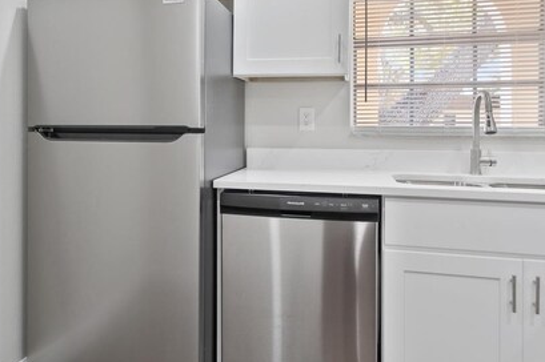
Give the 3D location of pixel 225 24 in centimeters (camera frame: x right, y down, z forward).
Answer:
(-21, -71, 205)

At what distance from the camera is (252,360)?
191cm

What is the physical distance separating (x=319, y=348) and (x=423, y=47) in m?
1.51

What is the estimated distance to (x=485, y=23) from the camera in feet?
7.42

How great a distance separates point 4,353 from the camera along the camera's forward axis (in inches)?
73.1

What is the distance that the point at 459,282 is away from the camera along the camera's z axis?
5.83ft

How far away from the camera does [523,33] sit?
7.34 ft

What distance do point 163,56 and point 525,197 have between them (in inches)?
55.3

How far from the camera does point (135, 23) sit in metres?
1.72

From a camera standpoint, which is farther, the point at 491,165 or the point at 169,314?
the point at 491,165

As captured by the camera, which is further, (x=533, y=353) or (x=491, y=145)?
(x=491, y=145)

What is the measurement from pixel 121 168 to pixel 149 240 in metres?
0.30

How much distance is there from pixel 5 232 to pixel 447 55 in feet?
7.13

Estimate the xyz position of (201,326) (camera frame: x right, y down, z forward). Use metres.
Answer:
(-0.28, 0.56, 1.81)

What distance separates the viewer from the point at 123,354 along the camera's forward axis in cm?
183

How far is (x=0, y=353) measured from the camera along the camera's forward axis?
1834 mm

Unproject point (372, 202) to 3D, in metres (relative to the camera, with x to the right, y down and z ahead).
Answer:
(0.37, 0.08, 1.79)

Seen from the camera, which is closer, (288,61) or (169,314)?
(169,314)

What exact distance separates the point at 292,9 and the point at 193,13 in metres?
0.57

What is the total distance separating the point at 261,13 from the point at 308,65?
0.33m

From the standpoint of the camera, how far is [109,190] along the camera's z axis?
1.79m
